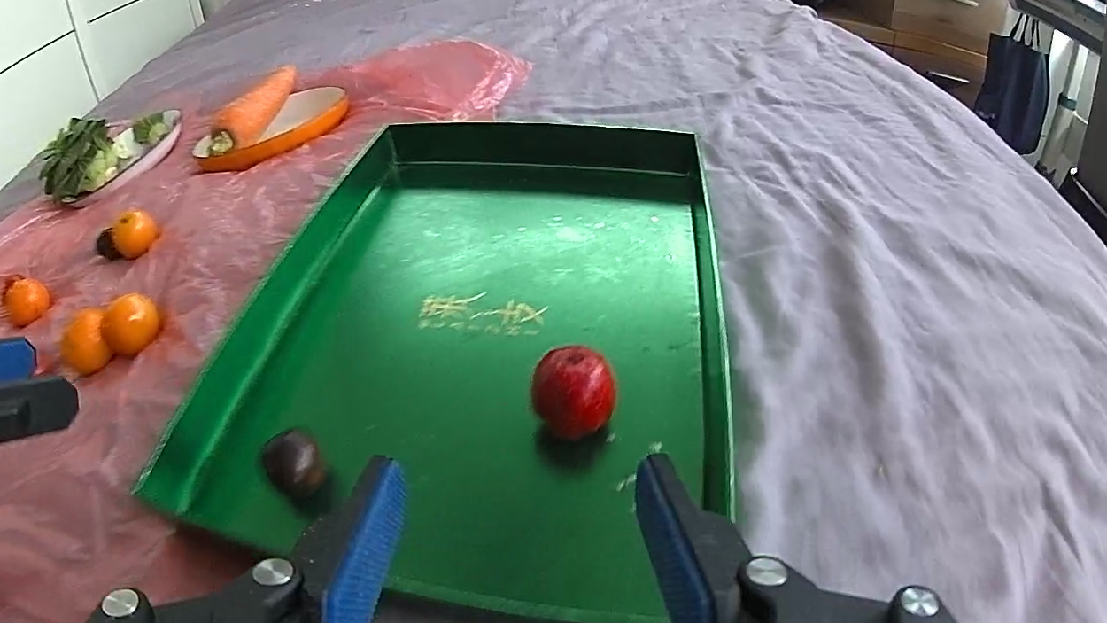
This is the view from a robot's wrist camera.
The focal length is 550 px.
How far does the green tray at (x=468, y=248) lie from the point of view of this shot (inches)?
Roughly 12.1 inches.
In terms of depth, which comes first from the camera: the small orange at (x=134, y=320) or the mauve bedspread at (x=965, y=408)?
The mauve bedspread.
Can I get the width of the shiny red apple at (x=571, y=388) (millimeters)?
Roughly 32 millimeters.
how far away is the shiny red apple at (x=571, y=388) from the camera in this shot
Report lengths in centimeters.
Roughly 19.7 centimeters.
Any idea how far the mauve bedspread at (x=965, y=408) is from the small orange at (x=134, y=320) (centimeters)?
Roughly 45.2 centimeters.
